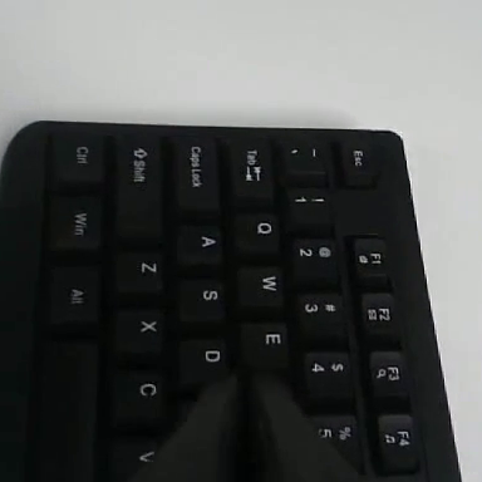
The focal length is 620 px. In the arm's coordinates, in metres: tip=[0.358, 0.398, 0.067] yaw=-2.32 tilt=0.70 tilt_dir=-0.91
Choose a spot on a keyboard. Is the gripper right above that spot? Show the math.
Keyboard: pixel (163, 260)
Spot straight below the gripper: (201, 464)
Error right in the picture ≈ -0.016 m
Error up in the picture ≈ 0.060 m
Picture right, in the arm's axes = (cos(yaw), sin(yaw)) = (cos(-2.32), sin(-2.32)) = (-0.681, -0.732)
Picture up, in the arm's axes = (-sin(yaw), cos(yaw)) = (0.732, -0.681)
Move = error right · picture right + error up · picture up = -0.016 · (-0.681, -0.732) + 0.060 · (0.732, -0.681) = (0.055, -0.029) m
Goal = tip + move = (0.358, 0.398) + (0.055, -0.029) = (0.413, 0.369) m
Distance to move = √(0.055² + (-0.029)²) = 0.062 m
Lined up (within 0.02 m)? 0.062 ≥ 0.02, so no
